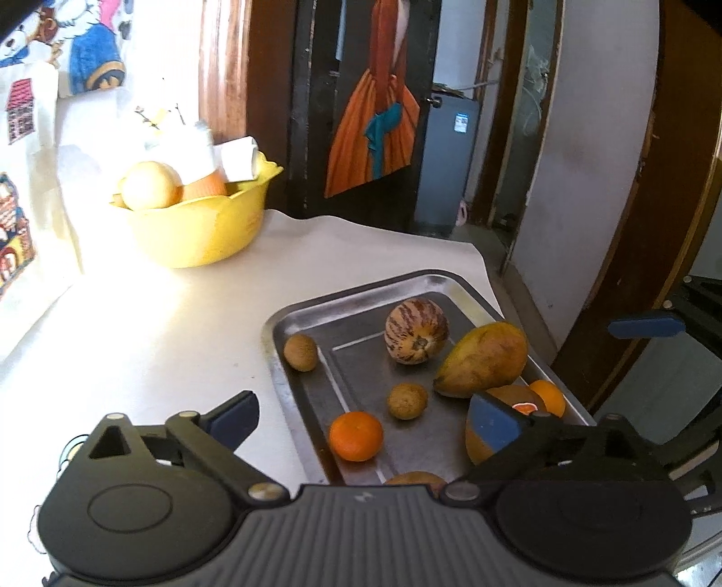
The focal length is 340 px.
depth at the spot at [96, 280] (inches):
12
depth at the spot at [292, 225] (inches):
18
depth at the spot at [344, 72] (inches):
24
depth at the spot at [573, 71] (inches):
34
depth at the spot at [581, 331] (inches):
33
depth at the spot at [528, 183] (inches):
56
